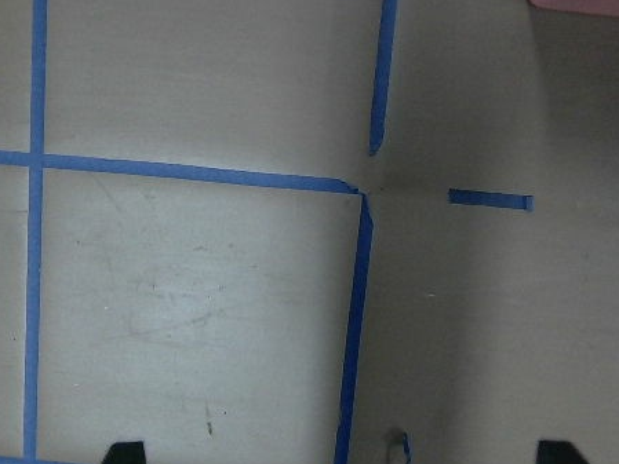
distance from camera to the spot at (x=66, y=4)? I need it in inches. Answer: Roughly 17.2 inches from the viewpoint.
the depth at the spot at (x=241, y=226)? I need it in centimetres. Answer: Depth: 46.3 centimetres.
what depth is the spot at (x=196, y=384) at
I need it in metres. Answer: That's 0.484 metres.
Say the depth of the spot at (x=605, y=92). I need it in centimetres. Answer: The spot at (x=605, y=92) sits about 44.4 centimetres away.
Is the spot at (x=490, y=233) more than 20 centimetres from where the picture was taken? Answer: yes
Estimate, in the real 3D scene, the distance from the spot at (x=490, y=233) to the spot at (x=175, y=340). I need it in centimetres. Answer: Roughly 24.4 centimetres.
